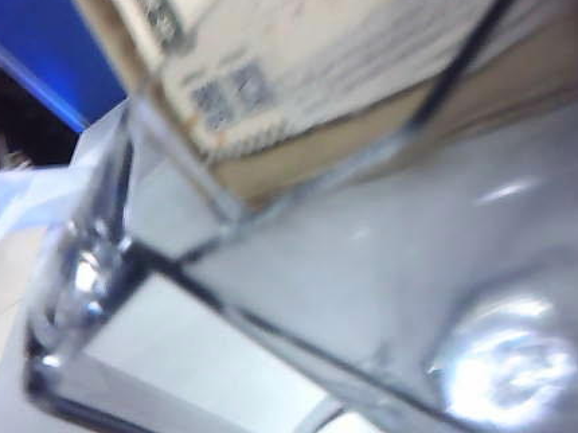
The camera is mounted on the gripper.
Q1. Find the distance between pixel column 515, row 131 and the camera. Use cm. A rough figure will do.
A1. about 20 centimeters

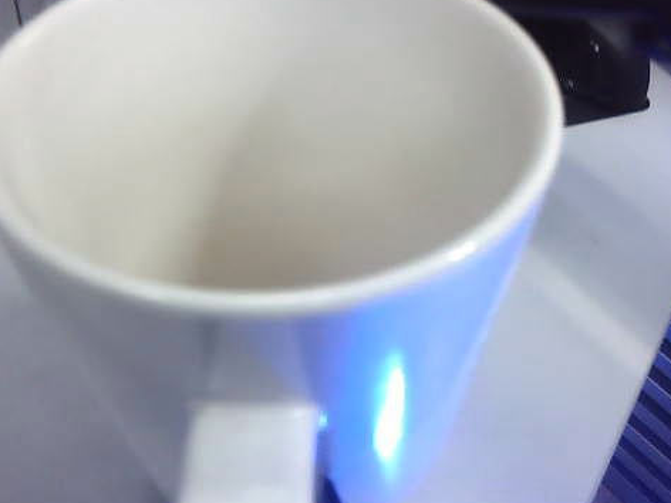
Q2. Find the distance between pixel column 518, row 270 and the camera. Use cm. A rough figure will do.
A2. about 26 centimeters

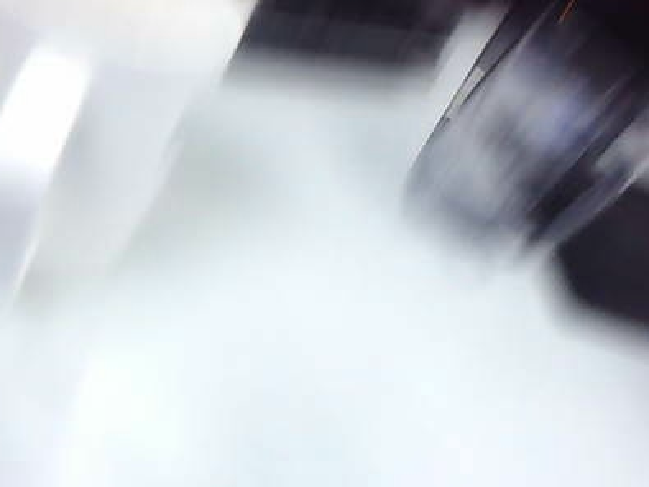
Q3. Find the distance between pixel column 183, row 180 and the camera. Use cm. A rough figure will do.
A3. about 37 centimeters

